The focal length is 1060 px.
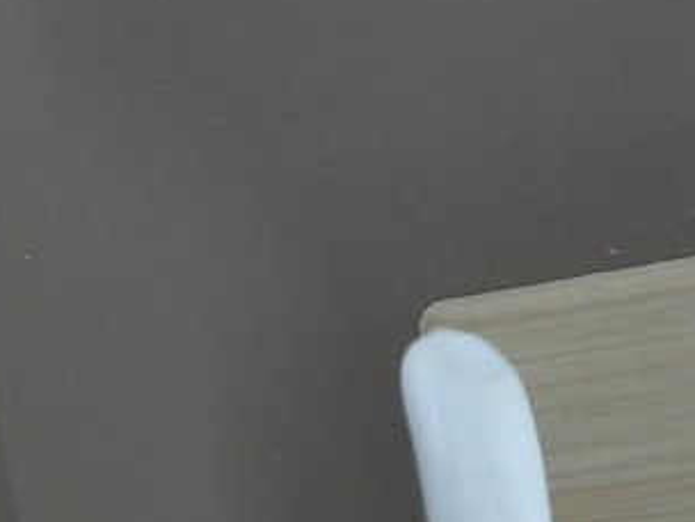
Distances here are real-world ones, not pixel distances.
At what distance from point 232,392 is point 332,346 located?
3.0 cm

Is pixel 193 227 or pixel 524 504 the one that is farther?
pixel 193 227

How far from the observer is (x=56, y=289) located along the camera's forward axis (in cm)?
28.7

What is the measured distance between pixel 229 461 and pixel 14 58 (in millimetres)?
119

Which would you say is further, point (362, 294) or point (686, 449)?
point (362, 294)

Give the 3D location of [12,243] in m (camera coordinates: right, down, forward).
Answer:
(-0.089, -0.005, 0.288)

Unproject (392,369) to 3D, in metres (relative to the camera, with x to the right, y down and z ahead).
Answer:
(0.011, 0.027, 0.267)

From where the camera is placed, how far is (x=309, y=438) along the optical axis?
27.5cm

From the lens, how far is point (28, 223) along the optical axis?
0.286 m

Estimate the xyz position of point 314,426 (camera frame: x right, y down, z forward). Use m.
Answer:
(-0.008, 0.042, 0.275)

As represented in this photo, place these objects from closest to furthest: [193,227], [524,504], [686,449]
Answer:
[524,504]
[686,449]
[193,227]

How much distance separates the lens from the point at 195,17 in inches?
10.51

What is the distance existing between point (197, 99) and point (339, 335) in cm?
7.0

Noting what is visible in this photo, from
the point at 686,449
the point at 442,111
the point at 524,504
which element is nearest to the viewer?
the point at 524,504

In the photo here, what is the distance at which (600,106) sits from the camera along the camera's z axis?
24.5cm

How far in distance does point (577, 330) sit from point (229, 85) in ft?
0.346

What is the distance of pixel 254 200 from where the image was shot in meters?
0.270

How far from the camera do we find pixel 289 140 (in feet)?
0.872

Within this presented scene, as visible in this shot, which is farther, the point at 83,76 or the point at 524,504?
the point at 83,76

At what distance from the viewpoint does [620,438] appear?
23.8cm

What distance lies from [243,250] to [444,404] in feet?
0.442

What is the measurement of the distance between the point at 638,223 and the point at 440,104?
2.18 inches

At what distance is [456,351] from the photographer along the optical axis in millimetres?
147
